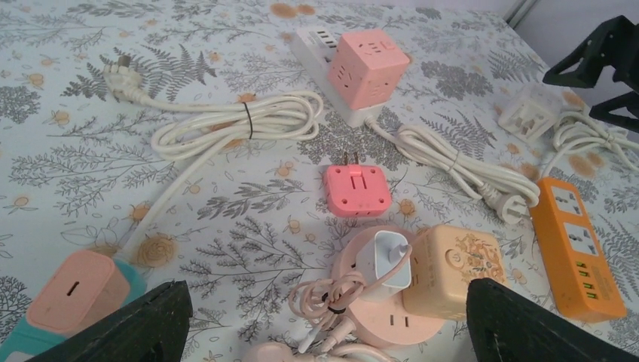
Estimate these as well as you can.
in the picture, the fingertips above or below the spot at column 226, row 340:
Above
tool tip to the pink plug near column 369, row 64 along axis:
27.7 centimetres
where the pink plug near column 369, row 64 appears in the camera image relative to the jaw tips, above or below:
Above
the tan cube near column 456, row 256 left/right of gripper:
Right
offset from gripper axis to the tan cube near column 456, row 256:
Right 9.2 centimetres / down 7.4 centimetres
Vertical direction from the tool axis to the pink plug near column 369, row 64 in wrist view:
Up
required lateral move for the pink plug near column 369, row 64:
Right
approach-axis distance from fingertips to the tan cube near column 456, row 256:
11.5 centimetres
